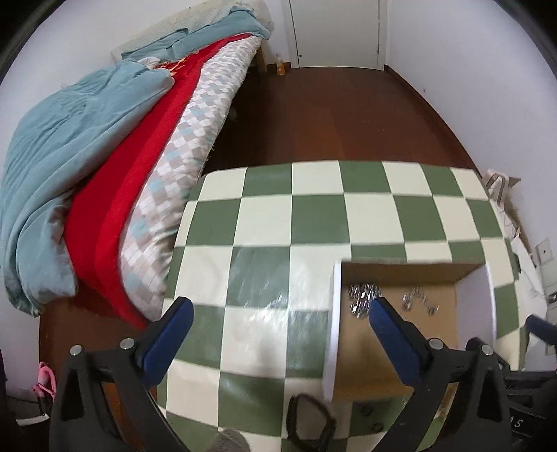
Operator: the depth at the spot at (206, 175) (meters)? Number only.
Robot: 0.347
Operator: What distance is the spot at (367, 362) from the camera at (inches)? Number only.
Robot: 7.3
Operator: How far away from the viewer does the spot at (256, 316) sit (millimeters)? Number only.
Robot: 229
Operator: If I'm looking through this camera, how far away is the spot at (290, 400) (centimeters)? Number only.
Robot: 17.4
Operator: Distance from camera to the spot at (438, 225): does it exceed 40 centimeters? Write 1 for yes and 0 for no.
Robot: 0
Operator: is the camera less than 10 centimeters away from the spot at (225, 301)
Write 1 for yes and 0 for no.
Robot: 0
